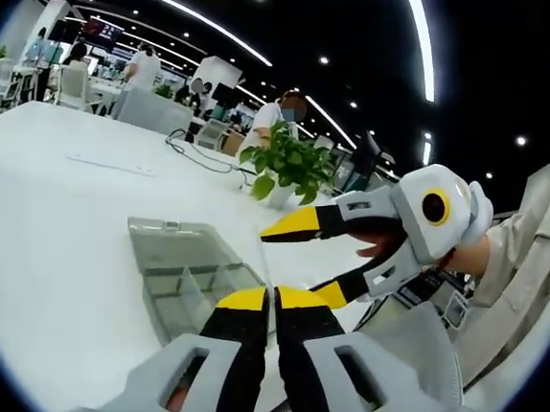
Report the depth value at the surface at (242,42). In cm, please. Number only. 320.4
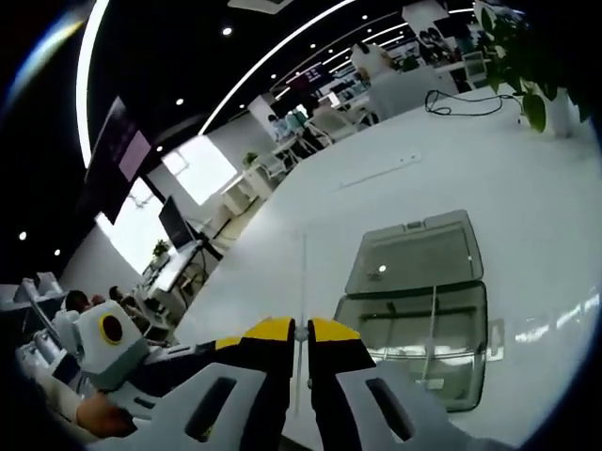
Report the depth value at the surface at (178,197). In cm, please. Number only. 430.4
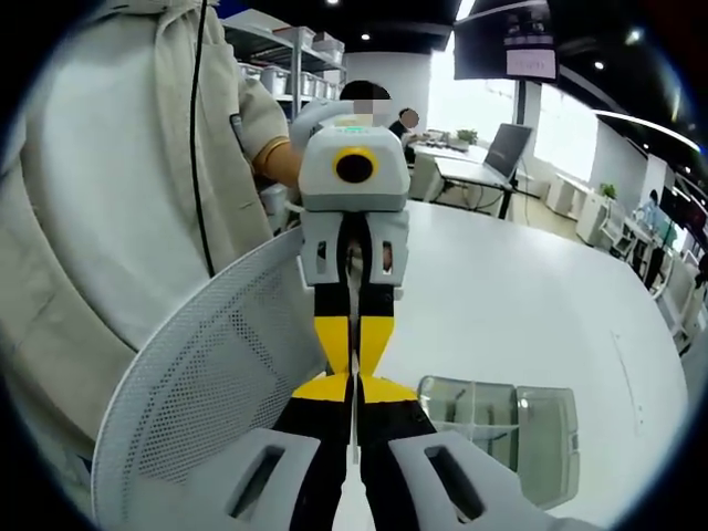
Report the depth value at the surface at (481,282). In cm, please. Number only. 40.4
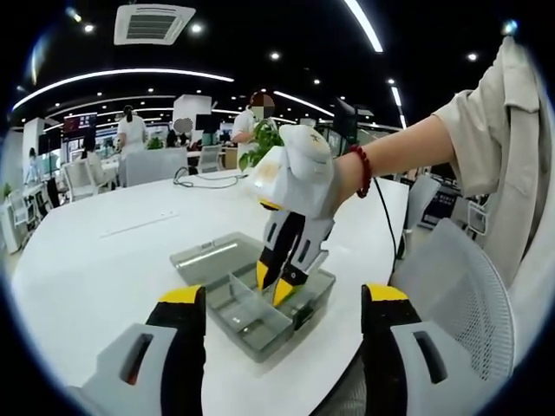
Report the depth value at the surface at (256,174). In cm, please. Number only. 15.3
